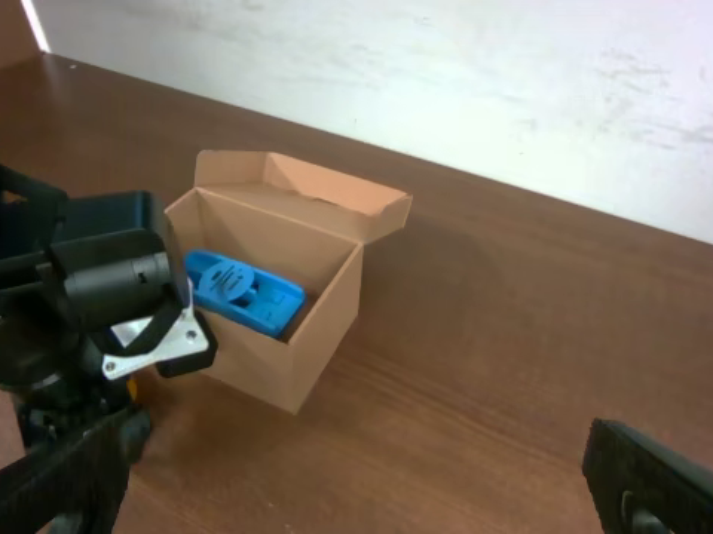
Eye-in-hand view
Comparing point (675, 61) with point (389, 123), the nearer to the camera is point (675, 61).
Relative to the camera, point (324, 494) sits at a depth of 378 mm.
Between point (372, 200) and point (357, 61), the one more in the foreground is point (372, 200).
Point (401, 88) lies at roughly 709 mm from the camera.
